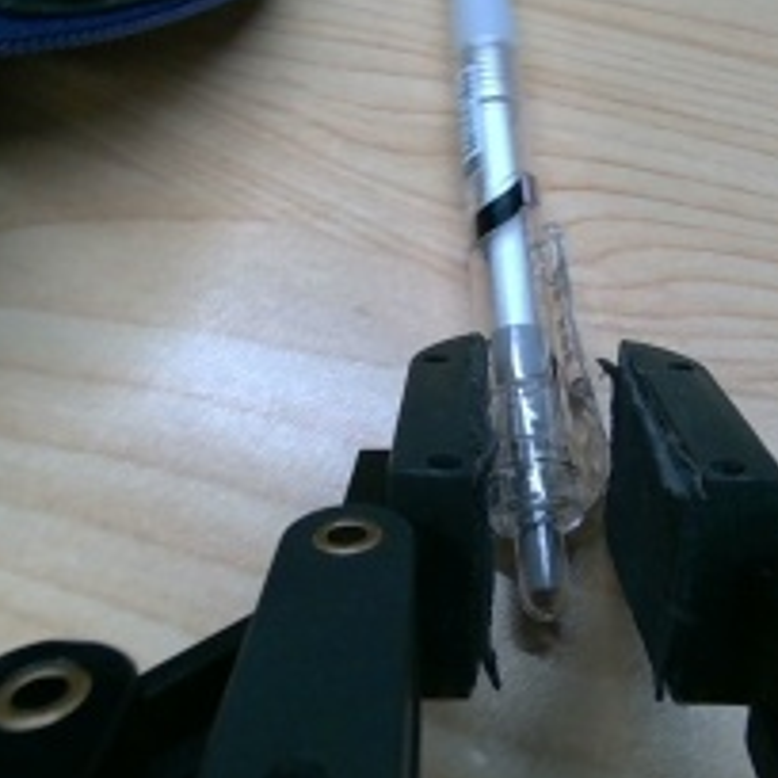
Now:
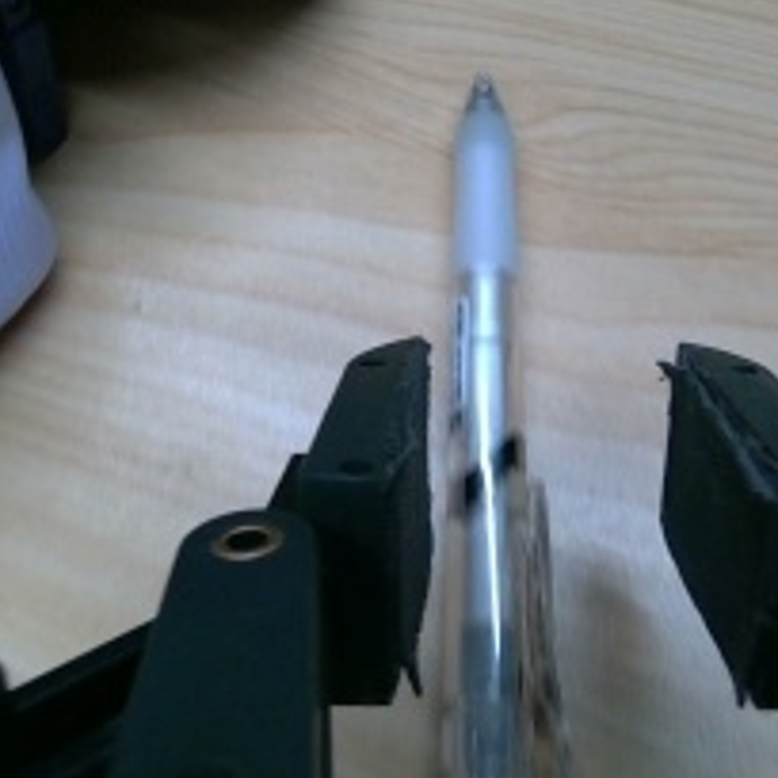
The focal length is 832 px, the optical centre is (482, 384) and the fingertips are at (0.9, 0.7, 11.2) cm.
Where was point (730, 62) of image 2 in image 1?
[751, 124]
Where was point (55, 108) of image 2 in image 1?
out of view
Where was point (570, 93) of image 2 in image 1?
[552, 166]
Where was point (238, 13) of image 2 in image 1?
[135, 57]
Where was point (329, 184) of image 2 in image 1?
[246, 296]
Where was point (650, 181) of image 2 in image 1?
[652, 289]
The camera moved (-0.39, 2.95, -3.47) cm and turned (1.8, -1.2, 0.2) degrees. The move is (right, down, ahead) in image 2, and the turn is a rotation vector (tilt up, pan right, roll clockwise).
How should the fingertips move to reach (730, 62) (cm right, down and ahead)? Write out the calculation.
In image 1: (751, 124)
Lens distortion: small
With the camera's turn undone = (751, 124) rotated by (-1.8, 1.2, -0.2) degrees = (767, 150)
Parallax in y = 150 − 62 = 88 px
Pixels from centre = 150 − 384 = -234 px
Depth = (focal length × move down − pixels from centre × move ahead) / parallax = (832 × 2.95 − (-234) × (-3.47)) / 88 = (2454.4 − 811.98) / 88 = 1642.42 / 88 = 18.7 cm
Right of the camera = (x − centre x) × depth / focal length = (730 − 482) × 18.7 / 832 = 5.6 cm
Down from the camera = (y − centre y) × depth / focal length = (62 − 384) × 18.7 / 832 = -7.2 cm
Offset = (right, down, depth) − fingertips = (5.6, -7.2, 18.7) − (0.9, 0.7, 11.2) = (4.7, -7.9, 7.5) cm
Between the fingers? no
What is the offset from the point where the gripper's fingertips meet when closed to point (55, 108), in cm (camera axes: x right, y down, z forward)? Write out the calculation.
In image 1: out of view, so can't triangulate
Depth ≈ 15.6 cm
Right of the camera = (x − centre x) × depth / focal length = (55 − 482) × 15.6 / 832 = -8.0 cm
Down from the camera = (y − centre y) × depth / focal length = (108 − 384) × 15.6 / 832 = -5.2 cm
Offset = (right, down, depth) − fingertips = (-8.0, -5.2, 15.6) − (0.9, 0.7, 11.2) = (-8.9, -5.9, 4.4) cm
Between the fingers? no
